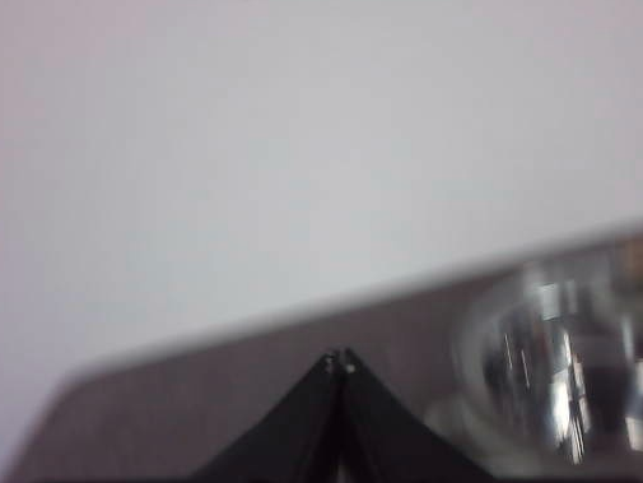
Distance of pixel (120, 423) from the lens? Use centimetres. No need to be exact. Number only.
67
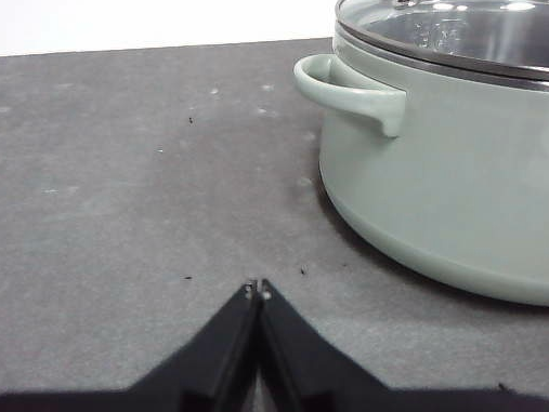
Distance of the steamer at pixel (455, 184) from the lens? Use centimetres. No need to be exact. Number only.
24
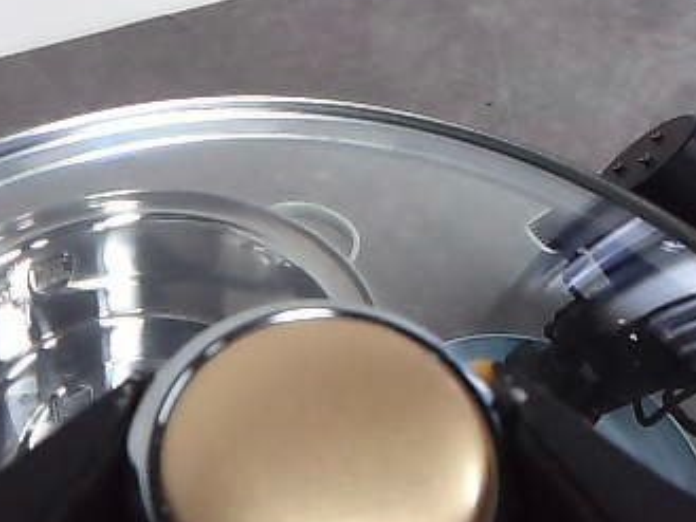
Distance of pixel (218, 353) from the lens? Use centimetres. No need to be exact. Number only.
11
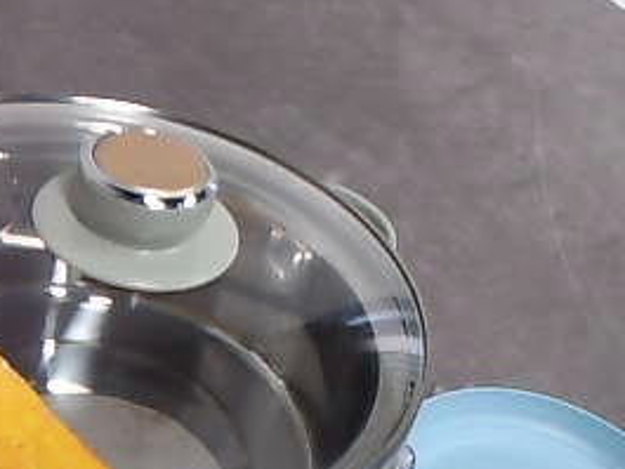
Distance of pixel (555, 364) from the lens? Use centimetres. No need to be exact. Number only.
67
